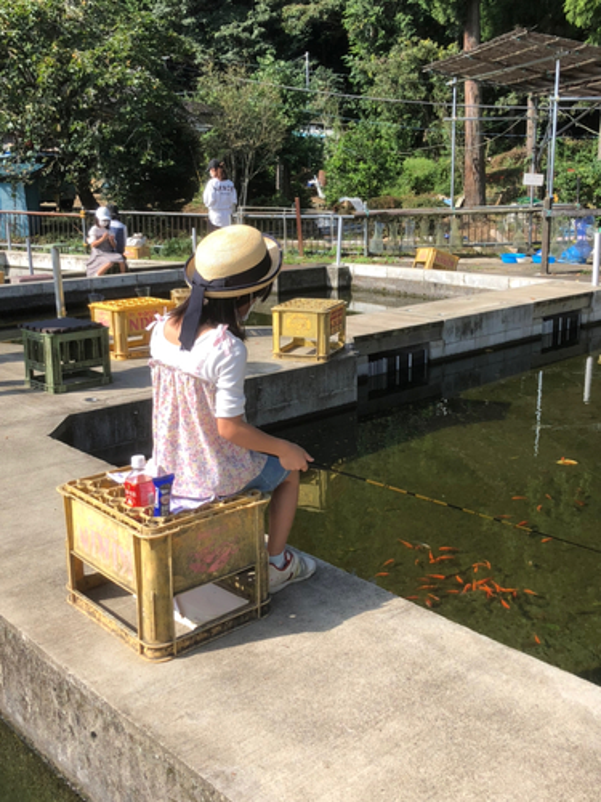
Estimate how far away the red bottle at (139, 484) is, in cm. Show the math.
Edges: (136, 454), (141, 507)
True size: about 20.1 cm
Size in pixels = sqrt((141 - 136)^2 + (507 - 454)^2) = 53 px
Focal length: about 810 px
Distance = focal length * true size / size in pixels = 810 * 20.1 / 53 = 307.2 cm
